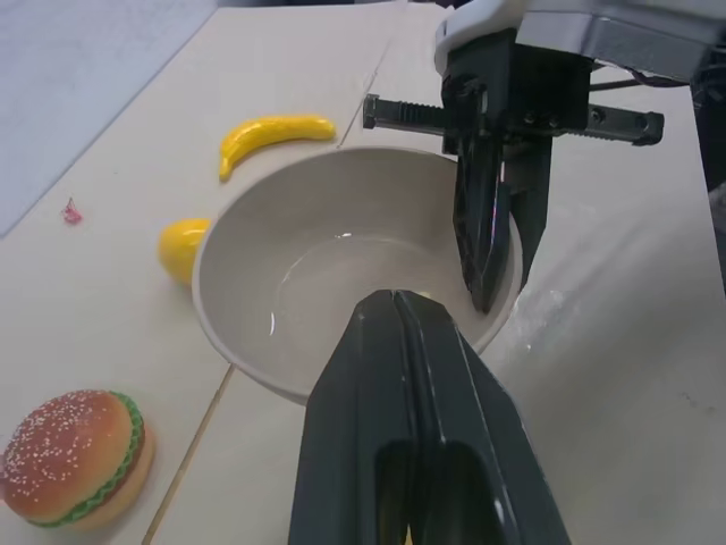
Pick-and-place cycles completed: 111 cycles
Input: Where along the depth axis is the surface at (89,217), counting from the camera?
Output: 0.551 m
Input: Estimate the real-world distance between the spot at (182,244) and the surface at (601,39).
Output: 0.342 m
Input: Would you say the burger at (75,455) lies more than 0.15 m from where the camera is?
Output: yes
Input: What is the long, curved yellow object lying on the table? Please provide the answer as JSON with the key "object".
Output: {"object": "banana"}
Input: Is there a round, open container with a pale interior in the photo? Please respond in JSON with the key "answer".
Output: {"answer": "yes"}
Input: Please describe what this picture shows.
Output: Two dark robotic grippers are positioned at a pale bowl on a light-coloured surface, with a toy burger, a yellow banana and another yellow object nearby.
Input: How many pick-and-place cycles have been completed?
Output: 111 cycles
